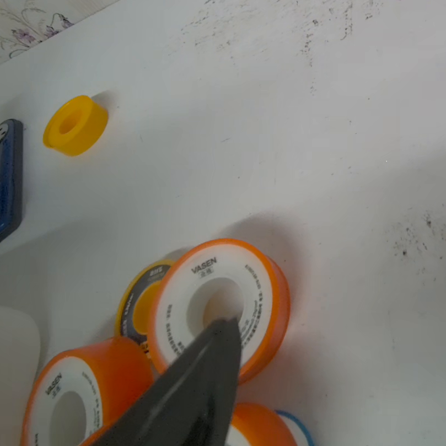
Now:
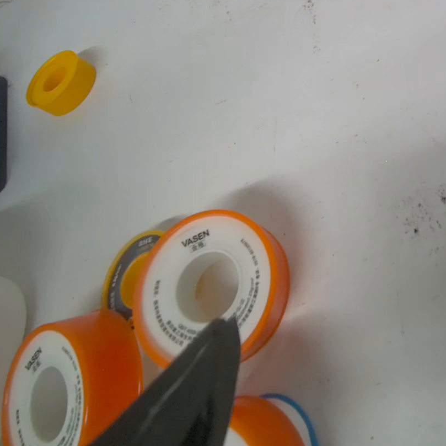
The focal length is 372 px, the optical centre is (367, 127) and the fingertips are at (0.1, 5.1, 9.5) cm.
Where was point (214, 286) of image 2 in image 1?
[221, 310]
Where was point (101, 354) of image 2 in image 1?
[117, 376]
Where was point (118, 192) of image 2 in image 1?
[129, 226]
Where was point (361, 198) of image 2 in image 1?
[355, 225]
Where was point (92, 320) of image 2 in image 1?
[106, 347]
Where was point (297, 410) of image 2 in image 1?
[298, 424]
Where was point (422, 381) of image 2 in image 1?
[412, 391]
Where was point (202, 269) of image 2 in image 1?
[210, 294]
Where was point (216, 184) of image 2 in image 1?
[221, 216]
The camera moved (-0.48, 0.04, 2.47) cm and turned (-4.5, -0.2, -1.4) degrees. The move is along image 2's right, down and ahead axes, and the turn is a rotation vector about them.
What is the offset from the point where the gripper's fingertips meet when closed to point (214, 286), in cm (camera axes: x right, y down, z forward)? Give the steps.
In image 1: (221, 310)
Lens distortion: small, but non-square pixels can throw off triangulation
Estimated depth ≈ 20.0 cm
Right of the camera ≈ -8.3 cm
Down from the camera ≈ 8.0 cm
From the fingertips = (right, down, depth) - fingertips = (-8.3, 8.0, 20.0) - (0.1, 5.1, 9.5) = (-8.4, 2.9, 10.5) cm
Would the fingertips close on that exact spot? no
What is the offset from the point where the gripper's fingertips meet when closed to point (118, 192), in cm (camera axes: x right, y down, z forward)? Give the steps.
In image 1: (129, 226)
Lens distortion: small
Without the rotation = (129, 226) rotated by (4.5, 0.2, 1.4) degrees = (133, 189)
Shift in x = 133 - 118 = 15 px
Pixels from centre = 133 - 367 = -234 px
Depth = (focal length × move right - pixels from centre × move ahead) / shift = (372 × (-0.48) - (-234) × 2.47) / 15 = (-178.56 - (-577.98)) / 15 = 399.42 / 15 = 26.6 cm
Right of the camera ≈ -17.9 cm
Down from the camera ≈ 4.4 cm
From the fingertips = (right, down, depth) - fingertips = (-17.9, 4.4, 26.6) - (0.1, 5.1, 9.5) = (-18.0, -0.7, 17.1) cm
Would the fingertips close on that exact spot? no
